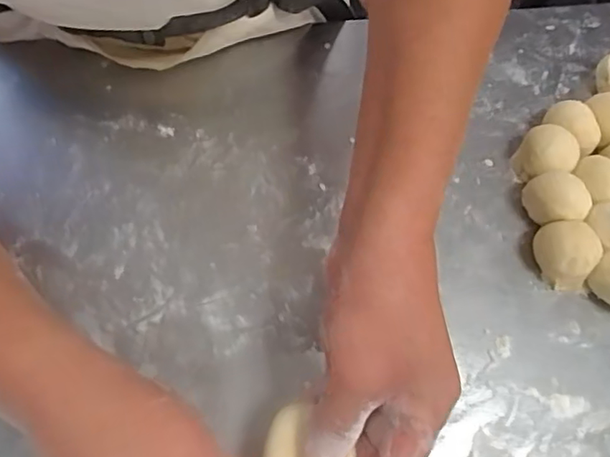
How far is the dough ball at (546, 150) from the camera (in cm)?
43.1
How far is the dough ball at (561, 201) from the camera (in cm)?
41.2
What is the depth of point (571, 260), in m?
0.374
